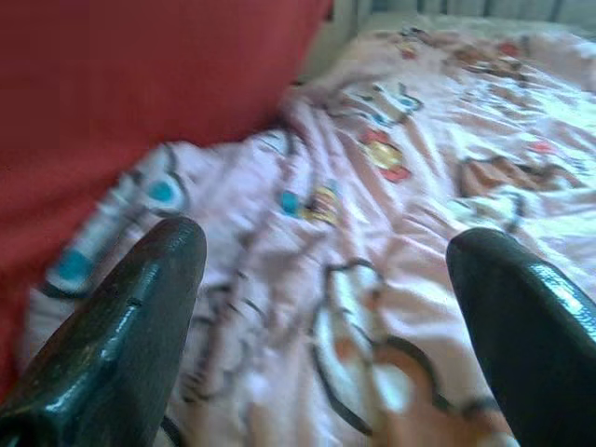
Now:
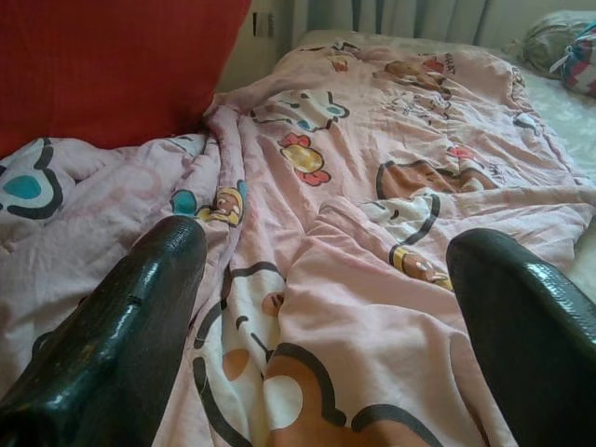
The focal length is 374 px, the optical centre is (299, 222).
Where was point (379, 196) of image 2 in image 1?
[460, 194]
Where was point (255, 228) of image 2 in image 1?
[349, 226]
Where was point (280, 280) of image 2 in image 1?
[376, 276]
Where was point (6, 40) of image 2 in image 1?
[156, 68]
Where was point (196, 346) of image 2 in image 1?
[309, 335]
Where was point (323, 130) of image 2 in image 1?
[399, 125]
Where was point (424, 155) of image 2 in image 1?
[503, 150]
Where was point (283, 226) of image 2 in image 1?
[372, 224]
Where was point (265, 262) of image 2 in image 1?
[360, 258]
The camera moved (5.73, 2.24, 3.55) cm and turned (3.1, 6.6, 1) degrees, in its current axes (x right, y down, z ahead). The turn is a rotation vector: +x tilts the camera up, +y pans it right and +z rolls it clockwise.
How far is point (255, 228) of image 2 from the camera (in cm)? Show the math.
Match in image 1: (349, 226)
Lens distortion: small
Corrected for the turn = (349, 226) rotated by (-3.1, -6.6, -1) degrees = (306, 246)
Shift in x = 306 − 255 = 51 px
Pixels from centre = 306 − 299 = 7 px
Depth = (focal length × move right − pixels from centre × move ahead) / shift = (374 × 5.73 − 7 × 3.55) / 51 = (2143.02 − 24.85) / 51 = 2118.17 / 51 = 41.5 cm
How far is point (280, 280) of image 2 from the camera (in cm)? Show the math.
Match in image 1: (376, 276)
Lens distortion: small
Corrected for the turn = (376, 276) rotated by (-3.1, -6.6, -1) degrees = (334, 295)
Shift in x = 334 − 280 = 54 px
Pixels from centre = 334 − 299 = 35 px
Depth = (focal length × move right − pixels from centre × move ahead) / shift = (374 × 5.73 − 35 × 3.55) / 54 = (2143.02 − 124.25) / 54 = 2018.77 / 54 = 37.4 cm
